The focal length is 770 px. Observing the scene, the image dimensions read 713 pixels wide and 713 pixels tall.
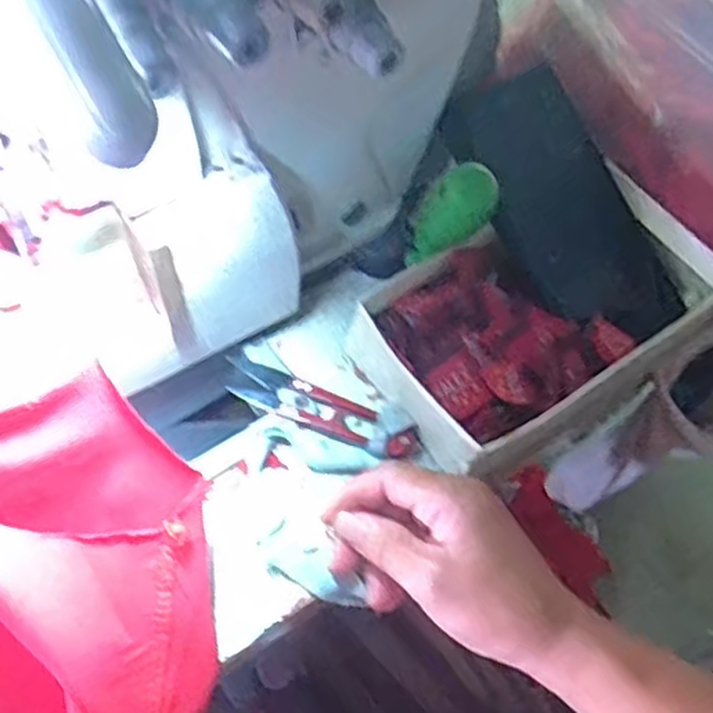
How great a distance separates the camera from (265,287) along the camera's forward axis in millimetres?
381

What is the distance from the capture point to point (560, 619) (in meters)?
0.311

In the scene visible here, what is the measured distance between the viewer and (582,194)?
18.50 inches

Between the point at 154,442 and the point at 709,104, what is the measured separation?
0.309m

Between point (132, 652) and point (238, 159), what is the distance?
0.211 meters

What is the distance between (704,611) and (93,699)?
112.9 cm

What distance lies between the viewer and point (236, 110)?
1.057 feet

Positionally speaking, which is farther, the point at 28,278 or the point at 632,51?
the point at 632,51

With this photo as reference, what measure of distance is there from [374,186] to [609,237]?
0.487 ft

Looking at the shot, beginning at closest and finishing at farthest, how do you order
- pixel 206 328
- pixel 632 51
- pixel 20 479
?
pixel 20 479
pixel 206 328
pixel 632 51

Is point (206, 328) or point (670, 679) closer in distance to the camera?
point (670, 679)

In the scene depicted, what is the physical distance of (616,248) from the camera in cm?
47.0

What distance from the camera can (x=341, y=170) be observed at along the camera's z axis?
400mm

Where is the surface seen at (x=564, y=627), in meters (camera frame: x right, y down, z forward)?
(0.083, 0.109, 0.308)

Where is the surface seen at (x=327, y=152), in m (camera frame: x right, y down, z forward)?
(-0.015, -0.098, 0.381)

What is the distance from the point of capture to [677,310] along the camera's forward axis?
455 mm

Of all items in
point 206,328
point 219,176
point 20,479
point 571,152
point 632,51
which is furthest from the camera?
point 571,152

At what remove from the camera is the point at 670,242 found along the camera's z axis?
0.437 m

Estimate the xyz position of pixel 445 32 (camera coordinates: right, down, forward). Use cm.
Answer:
(4.0, -14.6, 36.2)

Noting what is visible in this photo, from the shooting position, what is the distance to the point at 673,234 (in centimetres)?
43.6

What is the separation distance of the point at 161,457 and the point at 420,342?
0.472 feet

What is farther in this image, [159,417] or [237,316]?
[159,417]

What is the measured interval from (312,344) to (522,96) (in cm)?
19.4
